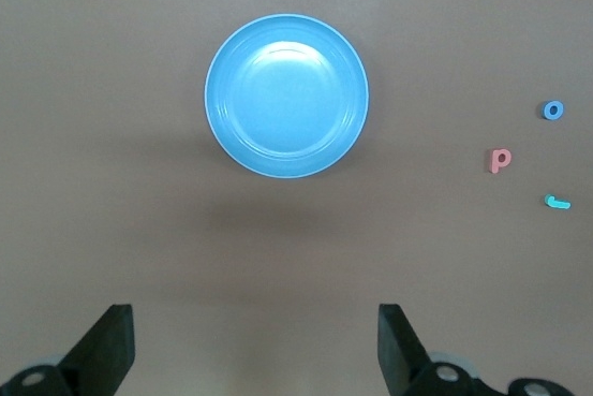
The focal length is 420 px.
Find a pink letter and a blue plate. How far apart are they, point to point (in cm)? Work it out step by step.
Pink letter: pixel (500, 159), depth ≈ 54.8 cm
Blue plate: pixel (285, 94), depth ≈ 51.9 cm
Difference in the image plane ≈ 29.6 cm
Depth difference = 54.8 - 51.9 = 2.9 cm
Straight-line distance = √(difference in the image plane² + depth difference²) = √(29.6² + 2.9²) = 29.7 cm
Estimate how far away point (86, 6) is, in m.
0.495
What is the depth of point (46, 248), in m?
0.562
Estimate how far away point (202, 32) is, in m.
0.505
